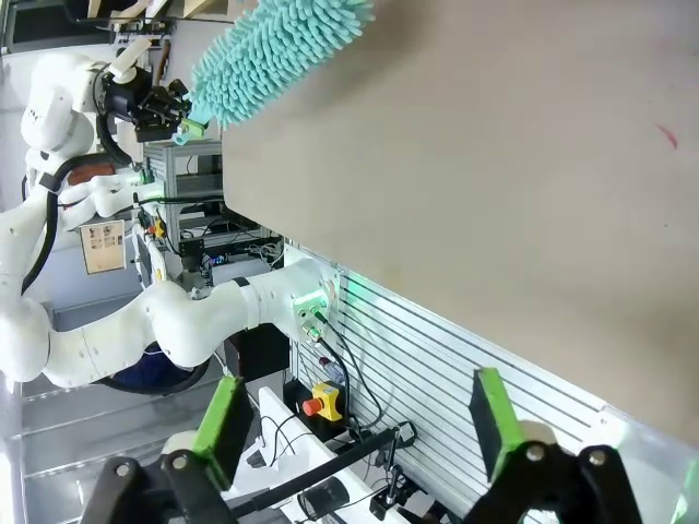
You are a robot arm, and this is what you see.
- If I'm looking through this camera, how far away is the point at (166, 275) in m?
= 2.18
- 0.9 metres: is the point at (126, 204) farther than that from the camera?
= Yep
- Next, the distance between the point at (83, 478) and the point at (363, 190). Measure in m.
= 3.55
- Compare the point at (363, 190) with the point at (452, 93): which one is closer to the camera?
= point at (452, 93)
